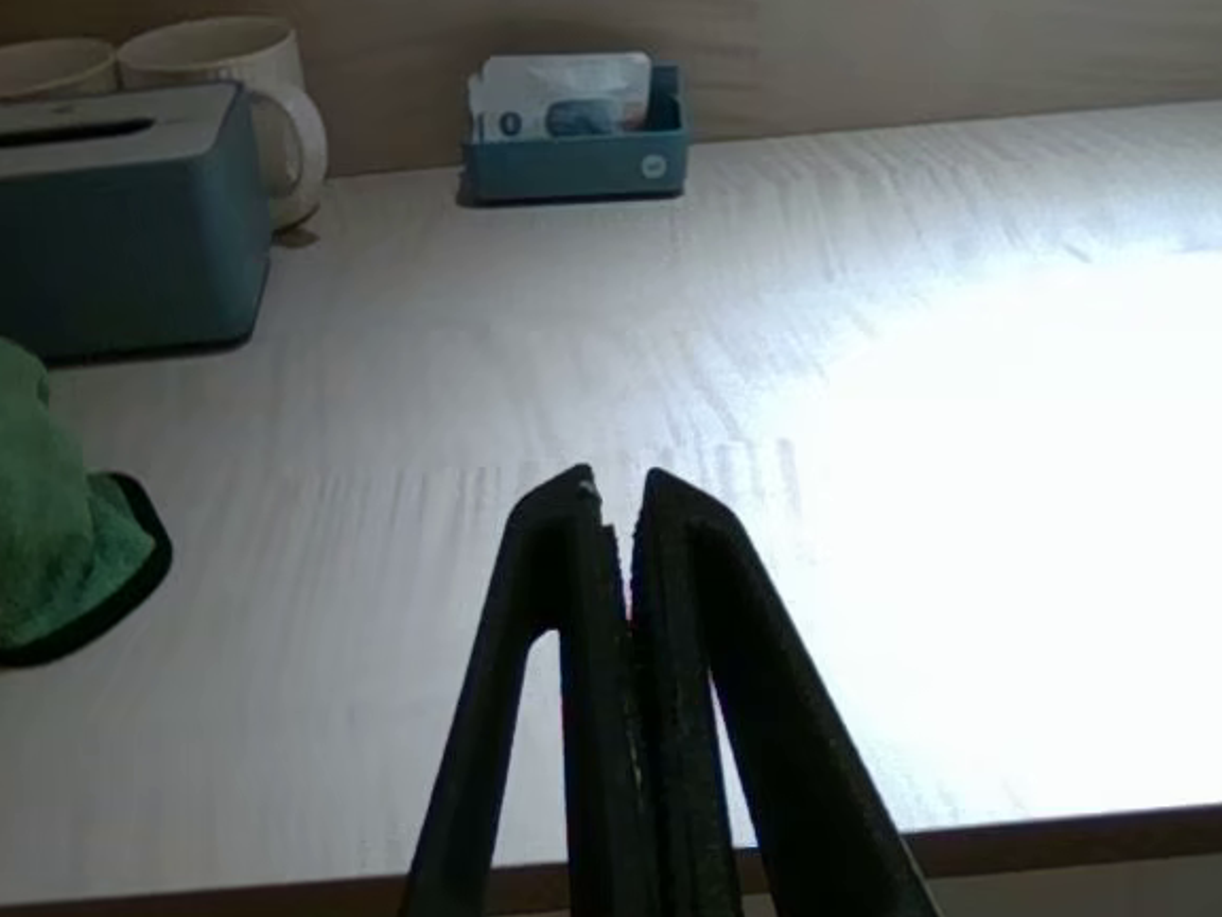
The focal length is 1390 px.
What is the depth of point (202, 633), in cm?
45.5
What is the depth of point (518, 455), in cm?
52.8
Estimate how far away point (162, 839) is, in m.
0.38
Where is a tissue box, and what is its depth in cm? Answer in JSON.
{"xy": [71, 215], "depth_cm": 57.6}
